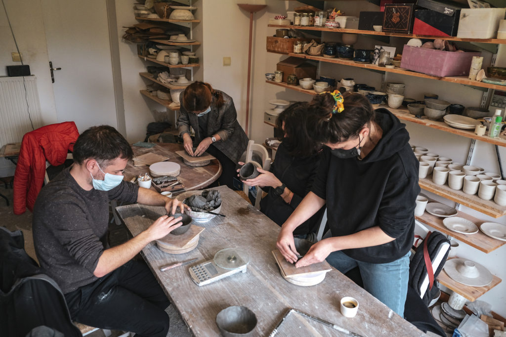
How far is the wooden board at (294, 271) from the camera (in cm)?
160.4
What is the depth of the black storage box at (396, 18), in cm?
254.7
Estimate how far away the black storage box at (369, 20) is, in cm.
279.5
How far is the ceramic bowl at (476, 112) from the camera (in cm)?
247.9
